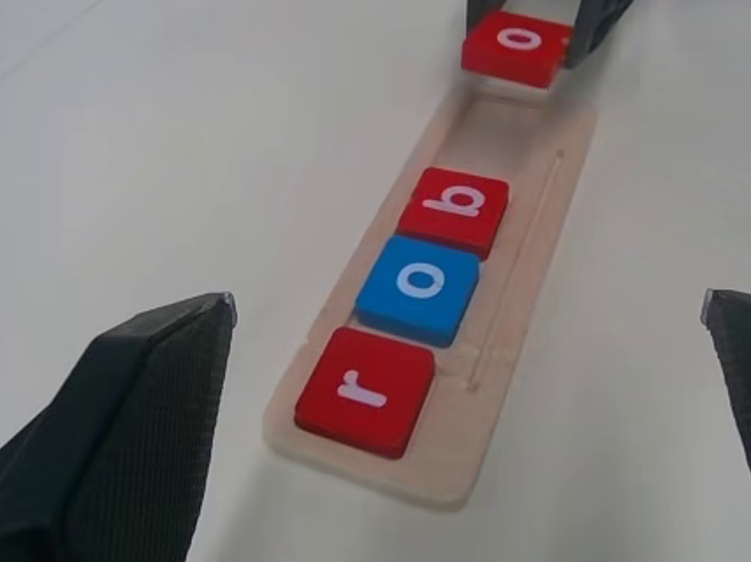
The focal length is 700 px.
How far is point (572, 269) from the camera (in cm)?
21.8
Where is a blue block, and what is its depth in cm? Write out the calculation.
Location: (417, 292)
Opposite edges: (369, 273), (466, 305)
Size in the image = √((466 − 369)² + (305 − 273)²) = 102 px
Physical size ≈ 3.1 cm
Distance = focal length × physical size ÷ size in the image = 700 × 3.1 ÷ 102 = 21.3 cm
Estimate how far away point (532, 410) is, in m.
0.19
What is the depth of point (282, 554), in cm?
16.6
